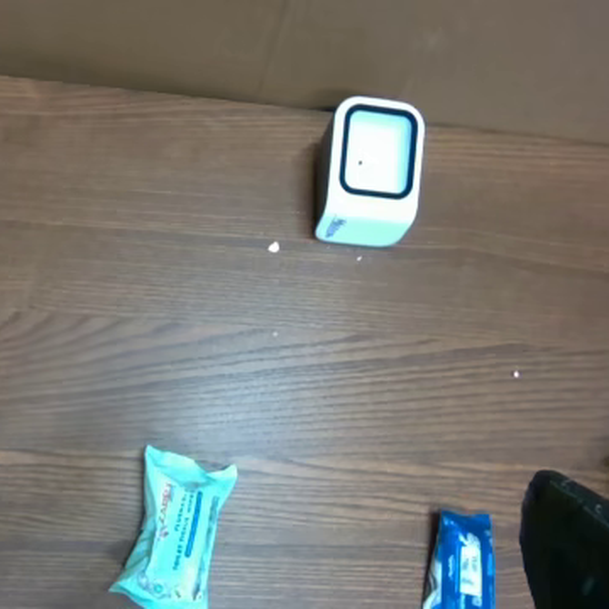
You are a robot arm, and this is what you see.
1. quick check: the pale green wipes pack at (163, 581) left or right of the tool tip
Left.
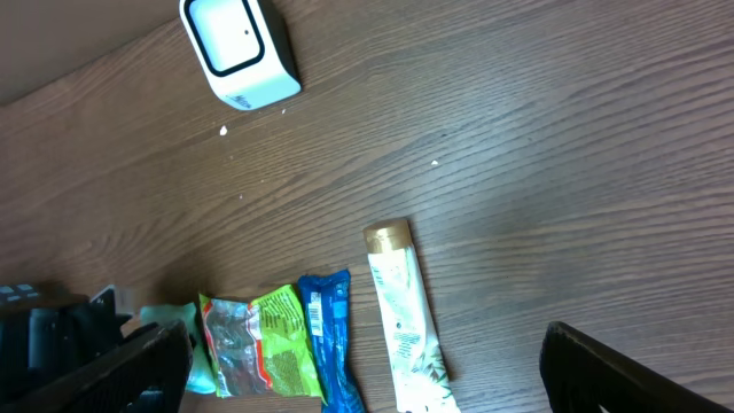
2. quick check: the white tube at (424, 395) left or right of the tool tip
Right.
